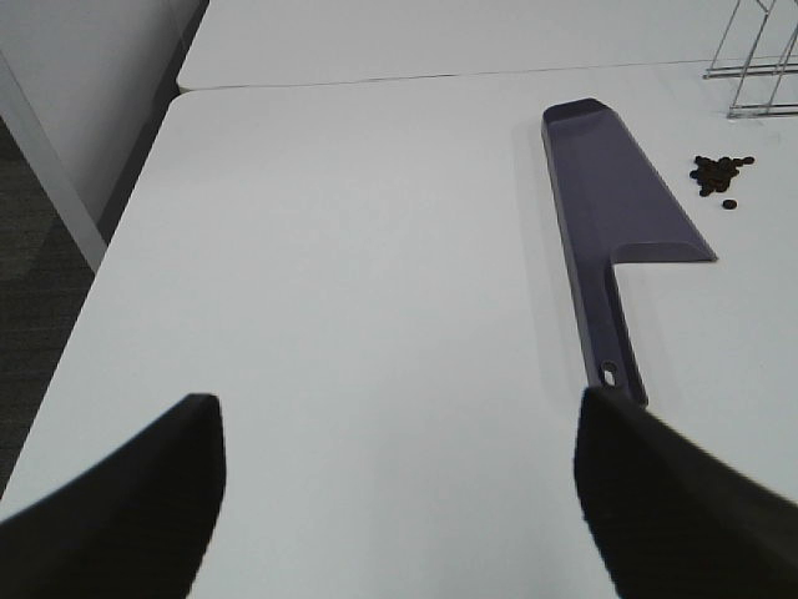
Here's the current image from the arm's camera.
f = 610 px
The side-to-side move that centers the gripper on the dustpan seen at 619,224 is 187 millimeters right.
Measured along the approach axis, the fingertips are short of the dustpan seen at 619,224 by 382 millimeters.
